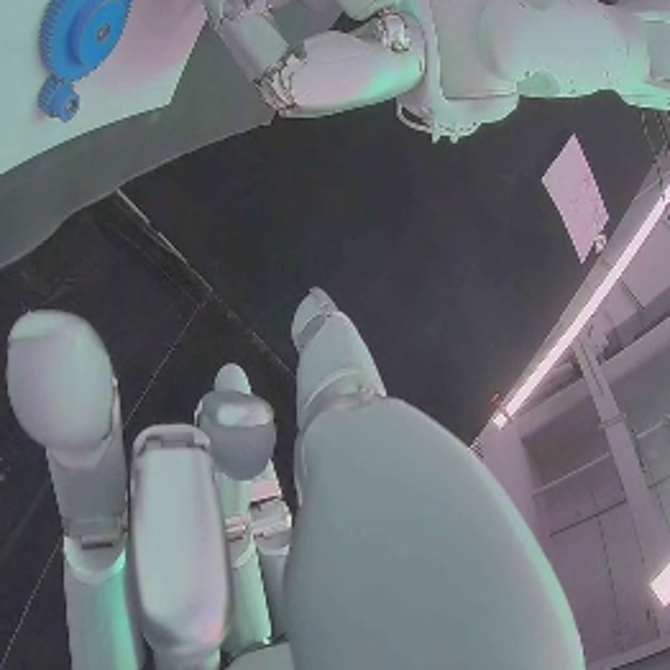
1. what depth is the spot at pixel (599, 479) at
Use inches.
85.3
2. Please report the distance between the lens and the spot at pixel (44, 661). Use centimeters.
35.7
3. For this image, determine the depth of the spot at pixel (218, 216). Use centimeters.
89.9
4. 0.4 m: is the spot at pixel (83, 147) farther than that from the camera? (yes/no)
No.
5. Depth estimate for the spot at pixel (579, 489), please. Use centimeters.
227.0
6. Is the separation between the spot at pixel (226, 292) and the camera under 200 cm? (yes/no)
Yes.
